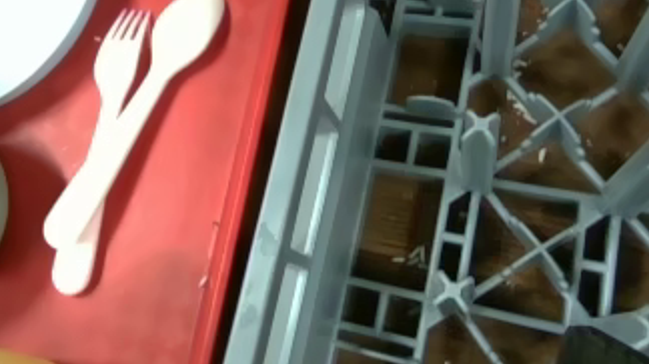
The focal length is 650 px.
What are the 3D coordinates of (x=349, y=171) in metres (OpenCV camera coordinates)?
(0.009, -0.005, 0.265)

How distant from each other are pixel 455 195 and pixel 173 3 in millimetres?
177

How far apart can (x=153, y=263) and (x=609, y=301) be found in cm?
19.7

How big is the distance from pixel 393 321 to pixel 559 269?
68 millimetres

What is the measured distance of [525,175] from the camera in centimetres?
28.0

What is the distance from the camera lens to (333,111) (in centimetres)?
23.6

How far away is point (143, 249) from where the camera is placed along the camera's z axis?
319 millimetres

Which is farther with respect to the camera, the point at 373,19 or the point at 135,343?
the point at 135,343

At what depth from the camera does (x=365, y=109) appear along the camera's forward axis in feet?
0.893

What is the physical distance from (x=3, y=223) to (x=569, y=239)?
0.271 m

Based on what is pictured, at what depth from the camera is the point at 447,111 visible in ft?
0.933

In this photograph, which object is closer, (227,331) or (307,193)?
(307,193)

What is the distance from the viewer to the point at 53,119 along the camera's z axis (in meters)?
0.348

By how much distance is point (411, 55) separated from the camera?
0.302 meters

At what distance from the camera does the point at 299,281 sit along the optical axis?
22.9 cm

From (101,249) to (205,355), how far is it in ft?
0.258

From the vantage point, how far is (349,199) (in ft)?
0.887

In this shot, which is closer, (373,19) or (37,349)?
(373,19)

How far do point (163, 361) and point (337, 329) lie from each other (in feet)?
0.285

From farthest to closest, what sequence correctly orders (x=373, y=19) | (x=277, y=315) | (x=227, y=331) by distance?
1. (x=227, y=331)
2. (x=373, y=19)
3. (x=277, y=315)

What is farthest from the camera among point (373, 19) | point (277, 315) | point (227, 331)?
point (227, 331)

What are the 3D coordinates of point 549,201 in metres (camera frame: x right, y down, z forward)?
(0.089, 0.007, 0.276)

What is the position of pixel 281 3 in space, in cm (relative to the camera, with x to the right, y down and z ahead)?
(-2.2, -9.0, 31.9)
